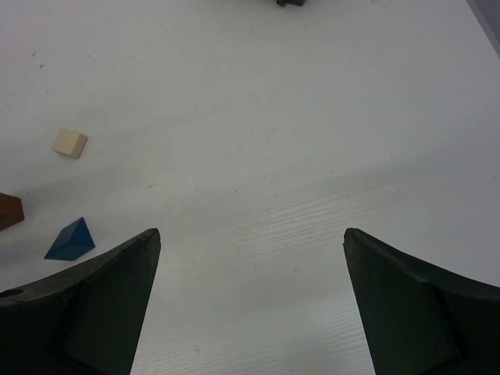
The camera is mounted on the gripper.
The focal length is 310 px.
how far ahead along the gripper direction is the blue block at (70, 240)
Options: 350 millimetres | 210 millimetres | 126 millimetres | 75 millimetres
75 millimetres

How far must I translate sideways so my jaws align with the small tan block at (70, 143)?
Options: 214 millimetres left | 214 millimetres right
214 millimetres left

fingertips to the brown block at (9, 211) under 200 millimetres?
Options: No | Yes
No

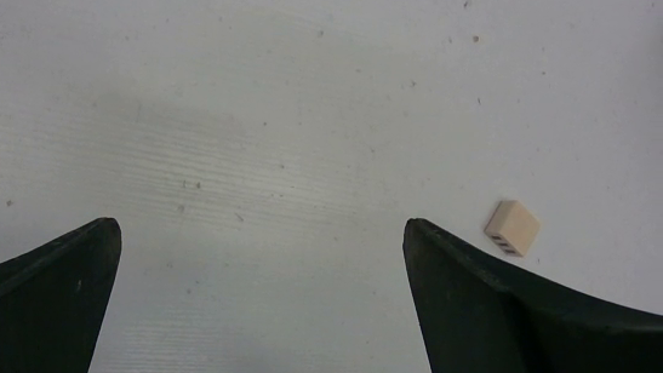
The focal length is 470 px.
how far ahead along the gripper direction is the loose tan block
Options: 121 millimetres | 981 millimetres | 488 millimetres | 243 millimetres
121 millimetres

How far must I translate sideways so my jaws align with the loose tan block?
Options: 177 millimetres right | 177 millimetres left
177 millimetres right

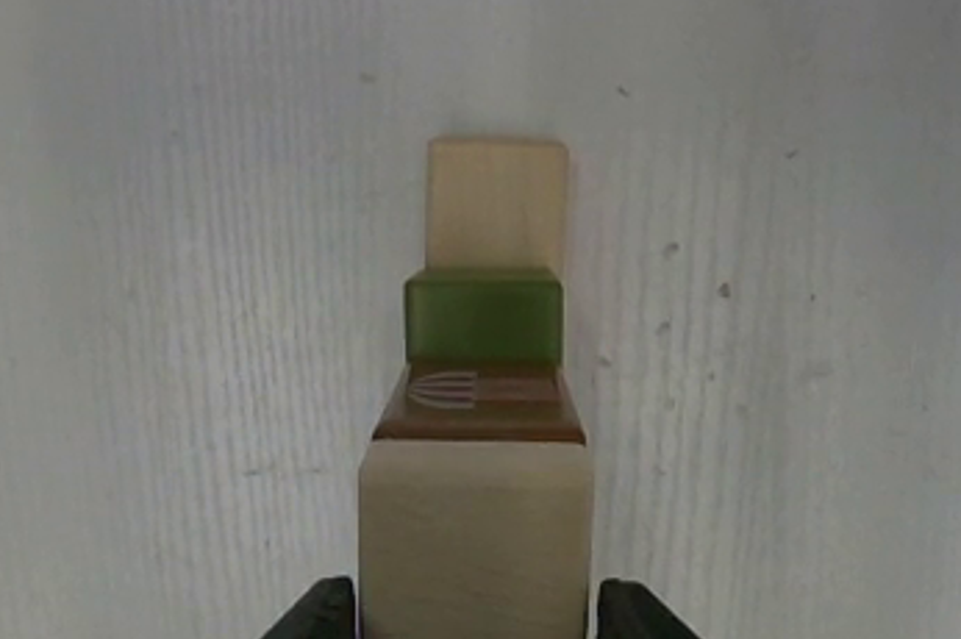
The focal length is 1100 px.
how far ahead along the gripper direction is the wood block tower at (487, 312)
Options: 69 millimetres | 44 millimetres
69 millimetres

